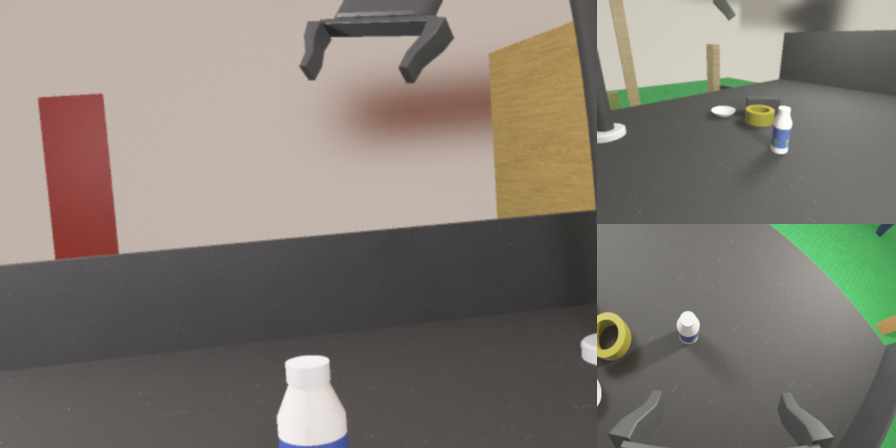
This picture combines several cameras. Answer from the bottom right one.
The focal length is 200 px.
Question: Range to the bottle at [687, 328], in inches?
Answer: Around 14.8in

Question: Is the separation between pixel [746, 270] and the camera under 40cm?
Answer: No

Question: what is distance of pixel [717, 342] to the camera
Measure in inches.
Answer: Around 19.5in

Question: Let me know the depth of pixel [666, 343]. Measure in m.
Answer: Around 0.459m

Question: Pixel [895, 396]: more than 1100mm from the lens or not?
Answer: No

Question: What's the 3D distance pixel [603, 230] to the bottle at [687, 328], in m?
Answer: Around 0.526m

